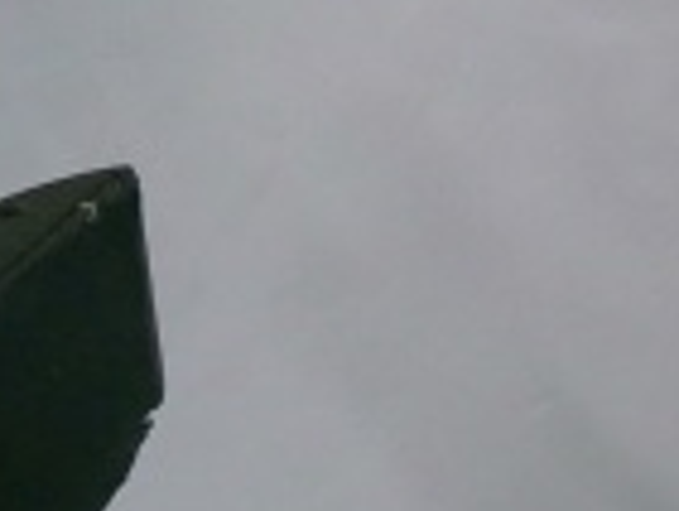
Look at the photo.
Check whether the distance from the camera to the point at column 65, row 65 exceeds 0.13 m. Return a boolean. True
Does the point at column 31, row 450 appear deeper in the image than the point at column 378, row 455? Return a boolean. False
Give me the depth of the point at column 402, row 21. About 0.222 m.
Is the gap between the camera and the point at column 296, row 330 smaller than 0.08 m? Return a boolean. False
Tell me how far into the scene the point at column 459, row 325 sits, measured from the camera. About 0.188 m.
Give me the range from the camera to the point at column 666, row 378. About 0.177 m.
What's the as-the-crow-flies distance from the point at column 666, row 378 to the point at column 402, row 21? About 0.095 m.
